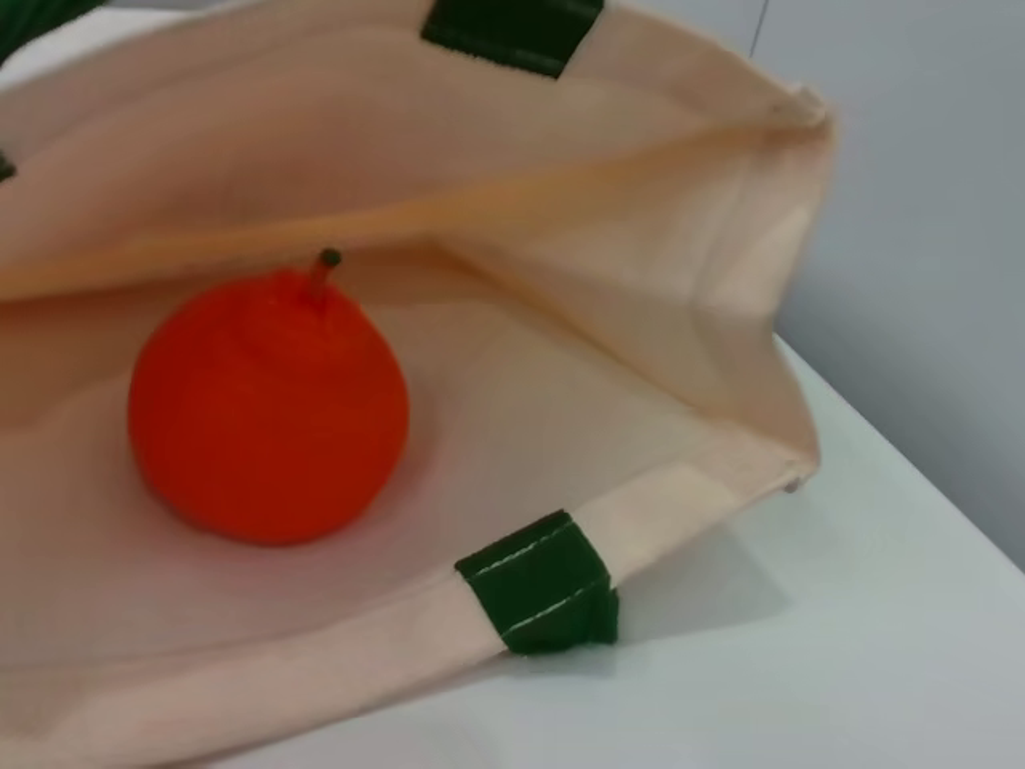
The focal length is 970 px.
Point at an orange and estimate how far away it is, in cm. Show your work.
Position in the image: (268, 401)
Edges: (135, 456), (398, 368)
Apparent span = √((398 - 135)² + (456 - 368)²) = 277 px
Actual span ≈ 8.2 cm
Depth = focal length · actual span / apparent span = 970 · 8.2 / 277 = 28.7 cm
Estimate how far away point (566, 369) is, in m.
0.39
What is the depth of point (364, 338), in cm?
30.0
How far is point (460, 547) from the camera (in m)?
0.31
